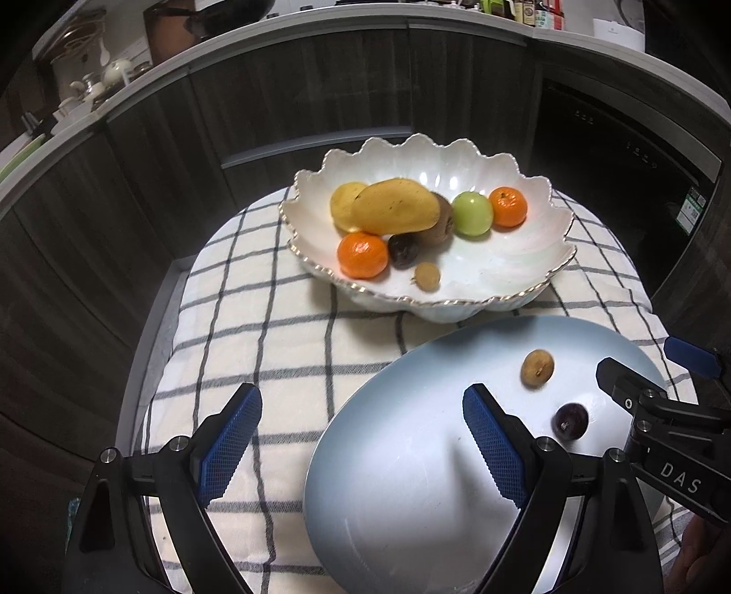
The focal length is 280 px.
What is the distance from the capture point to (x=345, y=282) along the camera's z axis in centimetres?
17.8

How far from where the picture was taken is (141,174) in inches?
25.82

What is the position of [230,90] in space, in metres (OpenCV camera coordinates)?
(-0.363, -0.606, 0.531)

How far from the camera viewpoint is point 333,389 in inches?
8.21

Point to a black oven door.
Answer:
[608,183]

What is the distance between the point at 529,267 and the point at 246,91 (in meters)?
0.798

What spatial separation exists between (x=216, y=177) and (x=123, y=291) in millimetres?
498

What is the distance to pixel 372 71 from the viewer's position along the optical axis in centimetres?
54.6

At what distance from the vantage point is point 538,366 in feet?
0.565

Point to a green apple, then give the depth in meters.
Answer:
(473,214), 0.260 meters

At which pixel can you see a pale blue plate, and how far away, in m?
(411, 494), 0.152 m

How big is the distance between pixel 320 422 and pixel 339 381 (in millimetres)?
36

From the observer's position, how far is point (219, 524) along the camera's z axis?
5.59 inches

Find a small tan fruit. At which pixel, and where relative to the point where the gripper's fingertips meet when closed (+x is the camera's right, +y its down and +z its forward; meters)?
(427, 275), offset (0.057, -0.065, 0.106)

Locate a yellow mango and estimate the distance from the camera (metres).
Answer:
(395,207), 0.221 metres

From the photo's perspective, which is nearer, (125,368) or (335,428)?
(335,428)

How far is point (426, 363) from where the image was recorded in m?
0.195

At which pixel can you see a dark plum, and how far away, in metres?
[403, 249], 0.251 metres

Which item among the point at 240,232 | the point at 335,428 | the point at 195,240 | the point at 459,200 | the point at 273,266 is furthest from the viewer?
the point at 195,240

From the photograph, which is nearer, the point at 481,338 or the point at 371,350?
the point at 481,338

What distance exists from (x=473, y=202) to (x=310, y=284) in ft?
0.614

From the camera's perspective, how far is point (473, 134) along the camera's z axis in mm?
700

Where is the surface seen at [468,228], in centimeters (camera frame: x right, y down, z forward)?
(11.0, -8.6, 27.0)
